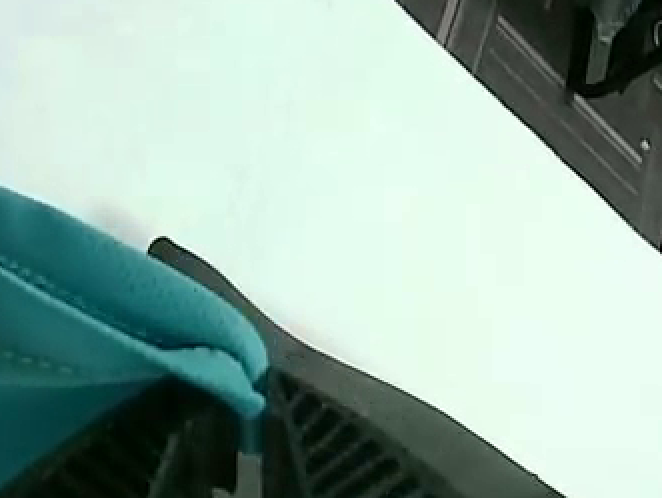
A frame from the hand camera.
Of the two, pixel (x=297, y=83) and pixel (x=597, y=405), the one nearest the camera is pixel (x=297, y=83).
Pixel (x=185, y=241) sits 11.7 inches from the camera.
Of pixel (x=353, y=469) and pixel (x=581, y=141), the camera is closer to pixel (x=353, y=469).
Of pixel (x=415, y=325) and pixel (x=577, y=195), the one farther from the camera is pixel (x=577, y=195).
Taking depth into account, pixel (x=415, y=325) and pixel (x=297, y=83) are 4.1 inches apart.
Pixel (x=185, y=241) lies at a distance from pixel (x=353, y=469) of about 7.8 inches.
